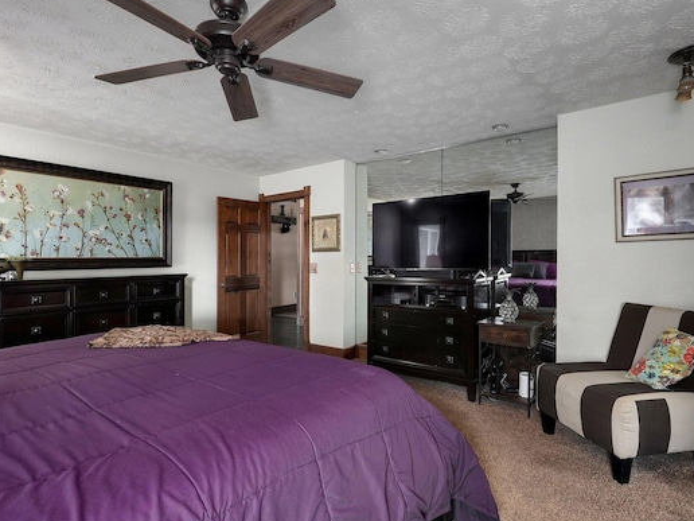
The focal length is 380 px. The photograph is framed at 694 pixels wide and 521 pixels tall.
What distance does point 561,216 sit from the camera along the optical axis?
3.25 m

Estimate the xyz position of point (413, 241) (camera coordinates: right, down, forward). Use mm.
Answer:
(707, -203, 4117)

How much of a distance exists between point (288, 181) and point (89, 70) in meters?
2.94

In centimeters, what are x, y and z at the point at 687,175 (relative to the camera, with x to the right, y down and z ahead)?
(239, -60, 273)

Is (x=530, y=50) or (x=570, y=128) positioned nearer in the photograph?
(x=530, y=50)

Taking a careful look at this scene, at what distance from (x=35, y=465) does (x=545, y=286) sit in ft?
12.1

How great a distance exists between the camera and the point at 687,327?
8.03 feet

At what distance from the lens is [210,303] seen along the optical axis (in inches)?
193

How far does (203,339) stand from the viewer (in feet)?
7.48

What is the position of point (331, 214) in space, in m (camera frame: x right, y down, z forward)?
(-0.20, -0.57, 4.79)

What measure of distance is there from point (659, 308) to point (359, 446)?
2.55 m

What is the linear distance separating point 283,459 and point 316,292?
12.9ft

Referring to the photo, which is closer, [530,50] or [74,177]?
[530,50]

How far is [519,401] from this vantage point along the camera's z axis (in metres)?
3.16

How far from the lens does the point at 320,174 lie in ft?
16.0

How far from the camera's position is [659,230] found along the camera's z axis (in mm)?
2835

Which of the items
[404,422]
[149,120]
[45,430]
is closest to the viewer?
[45,430]

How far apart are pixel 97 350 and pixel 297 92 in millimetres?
2064

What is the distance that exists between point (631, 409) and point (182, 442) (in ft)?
7.48

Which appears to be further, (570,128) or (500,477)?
(570,128)

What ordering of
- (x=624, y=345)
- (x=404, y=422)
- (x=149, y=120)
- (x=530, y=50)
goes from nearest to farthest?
(x=404, y=422) < (x=530, y=50) < (x=624, y=345) < (x=149, y=120)

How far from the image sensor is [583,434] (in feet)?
7.75

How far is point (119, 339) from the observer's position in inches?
84.5
